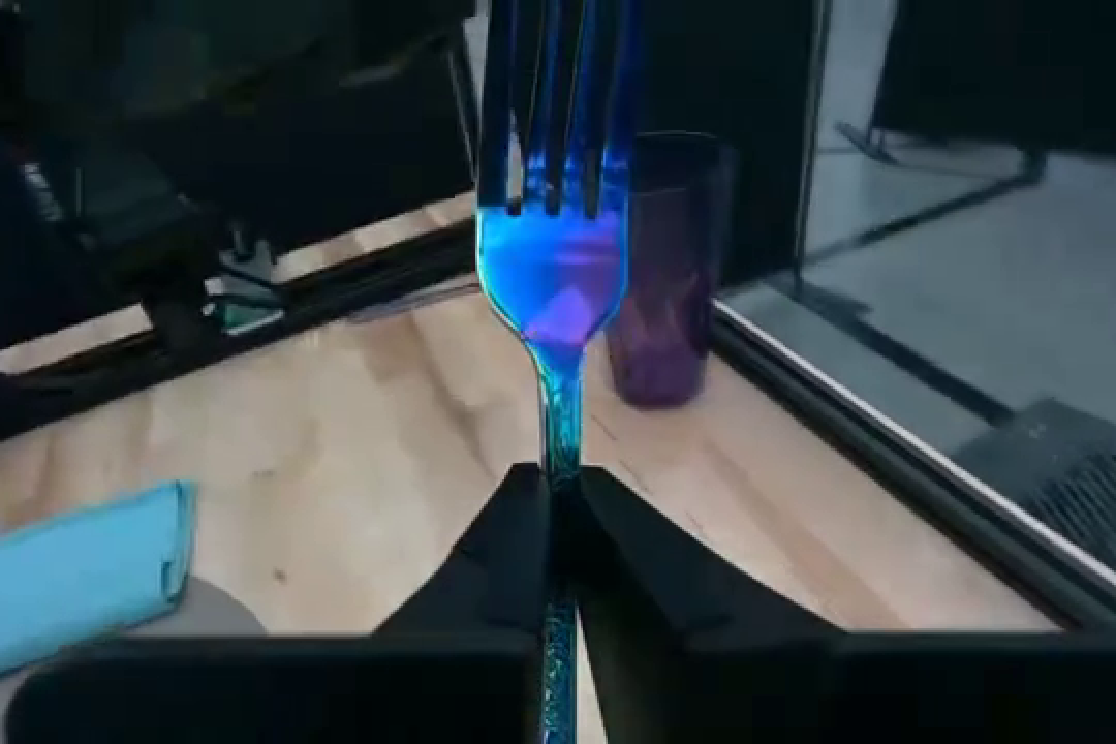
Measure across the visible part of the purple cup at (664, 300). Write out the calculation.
Physical size: about 16.9 cm
Endpoints: (648, 406), (691, 132)
Apparent size = sqrt((691 - 648)^2 + (406 - 132)^2) = 277 px
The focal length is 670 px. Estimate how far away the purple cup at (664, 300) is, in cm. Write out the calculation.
Distance from the camera = focal length * physical size / apparent size = 670 * 16.9 / 277 = 40.9 cm
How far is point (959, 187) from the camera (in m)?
2.286
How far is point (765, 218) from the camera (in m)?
1.825
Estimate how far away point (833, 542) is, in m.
0.339
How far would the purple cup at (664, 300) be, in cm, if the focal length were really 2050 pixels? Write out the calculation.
Distance from the camera = focal length * physical size / apparent size = 2050 * 16.9 / 277 = 125.1 cm
